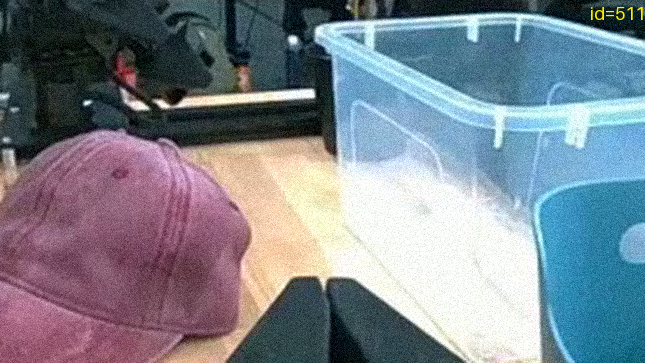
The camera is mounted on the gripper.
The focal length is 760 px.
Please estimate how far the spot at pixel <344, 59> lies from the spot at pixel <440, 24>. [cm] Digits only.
12.4
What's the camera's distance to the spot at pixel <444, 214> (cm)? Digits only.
41.0
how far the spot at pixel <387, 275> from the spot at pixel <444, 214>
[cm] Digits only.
11.0
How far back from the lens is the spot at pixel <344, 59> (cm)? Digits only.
50.0
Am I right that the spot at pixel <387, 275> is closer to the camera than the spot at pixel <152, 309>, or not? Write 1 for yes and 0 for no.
0
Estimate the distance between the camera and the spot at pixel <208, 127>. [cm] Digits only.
78.0
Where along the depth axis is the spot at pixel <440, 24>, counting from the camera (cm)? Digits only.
59.0
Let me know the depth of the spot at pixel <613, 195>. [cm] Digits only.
35.0
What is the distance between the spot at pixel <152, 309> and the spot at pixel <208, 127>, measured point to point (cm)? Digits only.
39.0
